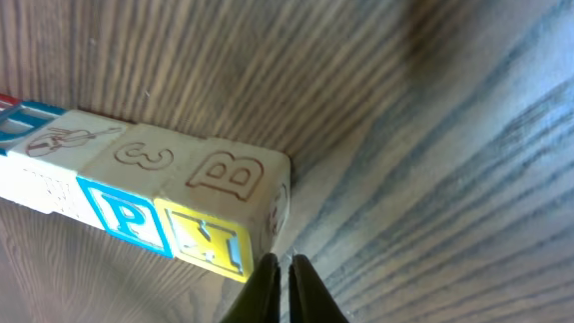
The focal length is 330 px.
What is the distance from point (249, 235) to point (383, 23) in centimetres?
6.0

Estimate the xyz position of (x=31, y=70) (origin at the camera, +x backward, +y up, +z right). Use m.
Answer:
(-0.122, 0.035, -0.099)

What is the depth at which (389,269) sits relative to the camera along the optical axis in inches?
4.79

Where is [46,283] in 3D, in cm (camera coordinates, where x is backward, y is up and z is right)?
(-34.9, -13.2, -26.2)

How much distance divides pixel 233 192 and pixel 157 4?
0.055m

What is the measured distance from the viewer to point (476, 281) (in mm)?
109

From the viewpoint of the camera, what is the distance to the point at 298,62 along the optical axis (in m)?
0.081

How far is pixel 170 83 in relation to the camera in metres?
0.101

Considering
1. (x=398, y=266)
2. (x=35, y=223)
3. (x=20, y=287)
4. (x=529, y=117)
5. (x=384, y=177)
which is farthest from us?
(x=20, y=287)

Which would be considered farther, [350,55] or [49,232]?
[49,232]

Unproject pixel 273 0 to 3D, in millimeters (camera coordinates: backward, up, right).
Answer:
(-74, 37, -3)

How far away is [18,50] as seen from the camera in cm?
11.7

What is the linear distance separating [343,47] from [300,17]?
12mm

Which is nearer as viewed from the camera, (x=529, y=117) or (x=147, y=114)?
(x=529, y=117)

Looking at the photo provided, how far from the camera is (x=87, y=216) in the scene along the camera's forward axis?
110 mm

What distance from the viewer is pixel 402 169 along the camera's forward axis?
0.091 m

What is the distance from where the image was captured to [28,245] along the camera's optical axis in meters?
0.276

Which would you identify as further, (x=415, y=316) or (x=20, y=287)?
(x=20, y=287)

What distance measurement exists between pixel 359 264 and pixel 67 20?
0.131m

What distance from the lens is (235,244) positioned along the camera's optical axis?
0.289 feet

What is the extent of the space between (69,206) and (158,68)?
0.189 feet

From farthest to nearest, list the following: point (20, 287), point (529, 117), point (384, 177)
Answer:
point (20, 287), point (384, 177), point (529, 117)

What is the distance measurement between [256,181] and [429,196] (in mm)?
50
